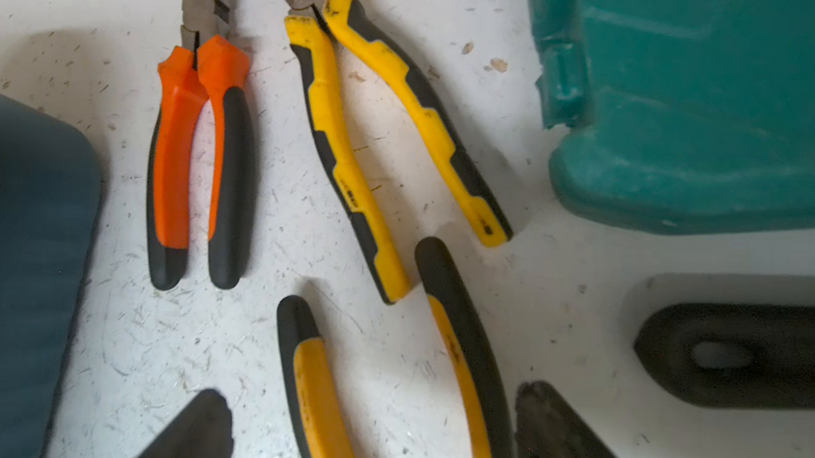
I want to touch the yellow-handled pliers near (326, 8). How should I move, in my own frame, in cm? Use signs: + is right and up and forward.
Answer: (-2.3, 7.0, 12.9)
if the hand moves 22 centimeters straight ahead, does it still fall short of the orange combination pliers near (206, 67)
(yes/no)
Answer: no
depth from camera for the green tool case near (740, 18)
[cm]
Answer: 9.4
Relative to the claw's center line in the wrist camera, how far up or down is the orange combination pliers near (206, 67), in cm? Positive means up.
Answer: 4.7
To line the tool tip up with the green tool case, do you move up or down in the image?
Answer: up
left or right of the gripper, the green tool case?
Answer: right
So is the orange combination pliers near (206, 67) left of the fingers, or right of them?
Answer: left
